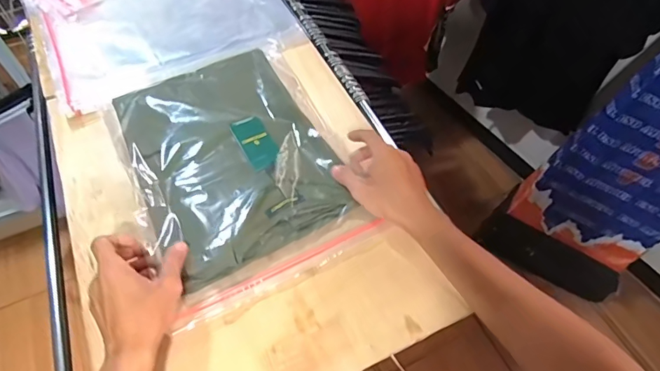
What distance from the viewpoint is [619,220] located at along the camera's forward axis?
1365mm

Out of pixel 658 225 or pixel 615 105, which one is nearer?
pixel 615 105

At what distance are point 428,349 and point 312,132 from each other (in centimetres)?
104.3

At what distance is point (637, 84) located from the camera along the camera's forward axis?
3.647 ft

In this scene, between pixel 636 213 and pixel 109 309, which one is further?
pixel 636 213

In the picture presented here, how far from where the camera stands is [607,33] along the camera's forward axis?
121.4cm

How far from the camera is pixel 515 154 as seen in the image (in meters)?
1.814

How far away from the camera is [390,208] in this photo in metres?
0.490

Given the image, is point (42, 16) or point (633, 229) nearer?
point (42, 16)

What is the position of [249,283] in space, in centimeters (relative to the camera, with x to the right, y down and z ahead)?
(-9.3, 11.2, 50.5)

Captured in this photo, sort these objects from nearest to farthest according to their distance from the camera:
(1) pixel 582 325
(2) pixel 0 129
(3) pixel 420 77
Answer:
1. (1) pixel 582 325
2. (2) pixel 0 129
3. (3) pixel 420 77

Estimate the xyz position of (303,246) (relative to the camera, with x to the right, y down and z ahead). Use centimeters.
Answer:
(-3.2, 7.4, 53.6)

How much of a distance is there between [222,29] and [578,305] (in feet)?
4.792

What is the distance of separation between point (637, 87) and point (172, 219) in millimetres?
1163

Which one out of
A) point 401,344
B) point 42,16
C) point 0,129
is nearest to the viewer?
point 401,344

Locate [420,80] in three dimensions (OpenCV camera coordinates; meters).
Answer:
(0.386, -0.449, 1.886)

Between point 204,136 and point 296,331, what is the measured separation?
0.965 ft

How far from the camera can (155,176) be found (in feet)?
1.870

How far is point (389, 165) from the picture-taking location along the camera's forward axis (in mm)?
517

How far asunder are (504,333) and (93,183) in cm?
53.7

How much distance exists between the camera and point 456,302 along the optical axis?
1.637 feet

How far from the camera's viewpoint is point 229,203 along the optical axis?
0.554 metres

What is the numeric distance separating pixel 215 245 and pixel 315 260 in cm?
12.0
